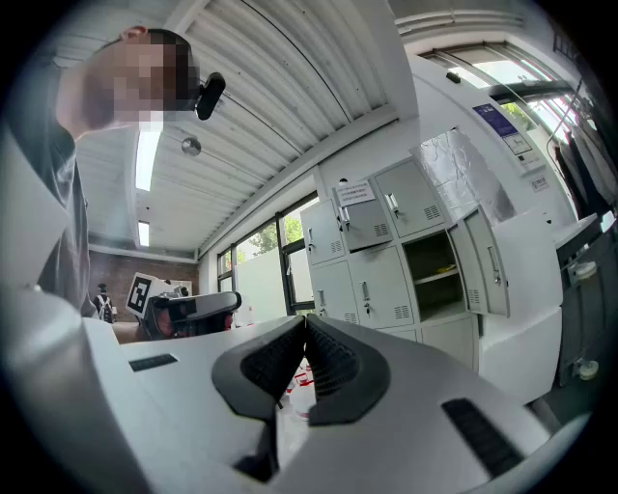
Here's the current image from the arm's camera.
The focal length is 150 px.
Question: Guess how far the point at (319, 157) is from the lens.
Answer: Approx. 1.67m

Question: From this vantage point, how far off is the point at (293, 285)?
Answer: Approx. 2.08m

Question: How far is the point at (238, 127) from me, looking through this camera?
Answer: Approx. 1.27m

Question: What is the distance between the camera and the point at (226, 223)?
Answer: Approx. 2.90m

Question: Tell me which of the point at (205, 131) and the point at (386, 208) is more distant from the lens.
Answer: The point at (205, 131)

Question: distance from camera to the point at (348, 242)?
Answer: Approx. 0.78m

